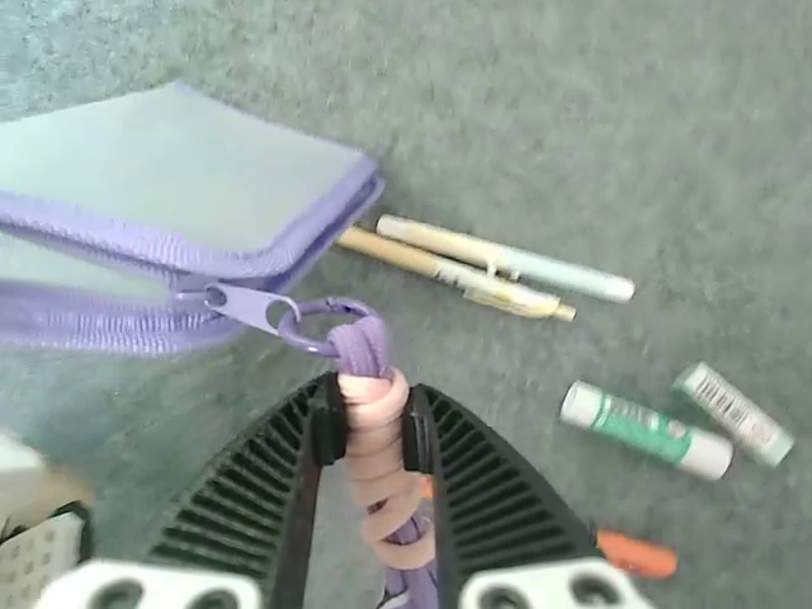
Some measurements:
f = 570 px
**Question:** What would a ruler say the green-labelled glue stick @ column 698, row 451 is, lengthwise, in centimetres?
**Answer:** 8.3 cm

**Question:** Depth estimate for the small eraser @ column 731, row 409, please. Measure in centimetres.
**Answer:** 28.8 cm

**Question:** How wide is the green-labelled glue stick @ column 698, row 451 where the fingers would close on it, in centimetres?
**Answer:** 2.1 cm

